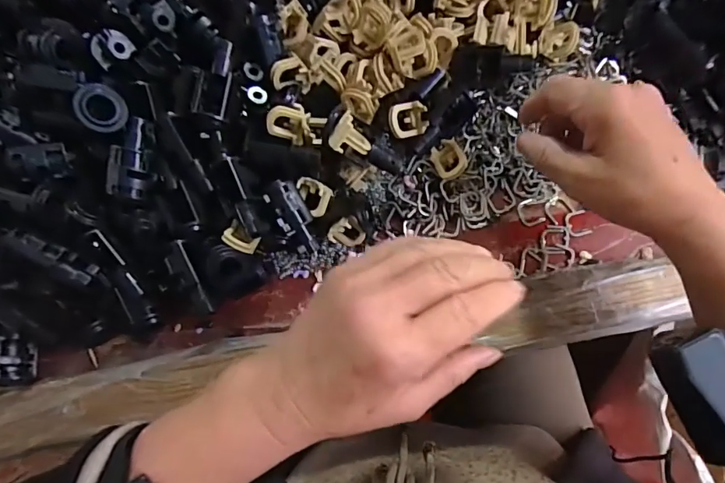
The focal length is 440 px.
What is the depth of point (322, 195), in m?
0.29
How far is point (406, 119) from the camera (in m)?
0.29
